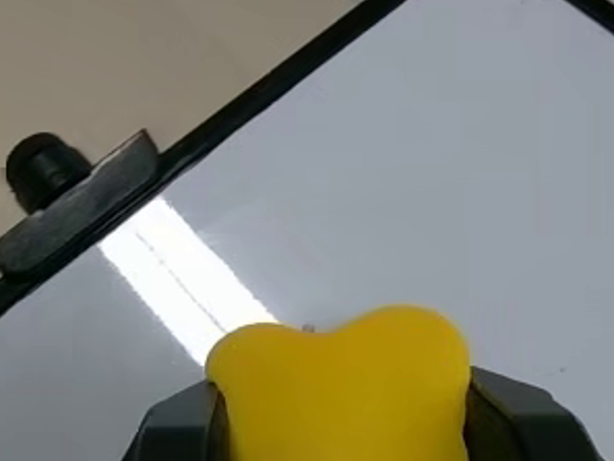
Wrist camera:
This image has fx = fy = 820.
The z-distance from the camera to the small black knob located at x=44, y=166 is thirteen centimetres.
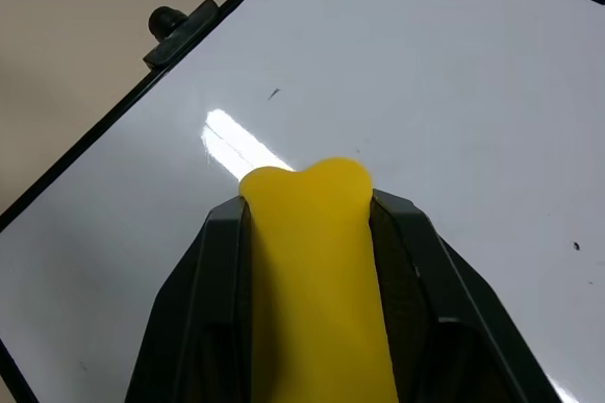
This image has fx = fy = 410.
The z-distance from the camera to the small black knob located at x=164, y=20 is fourteen centimetres.
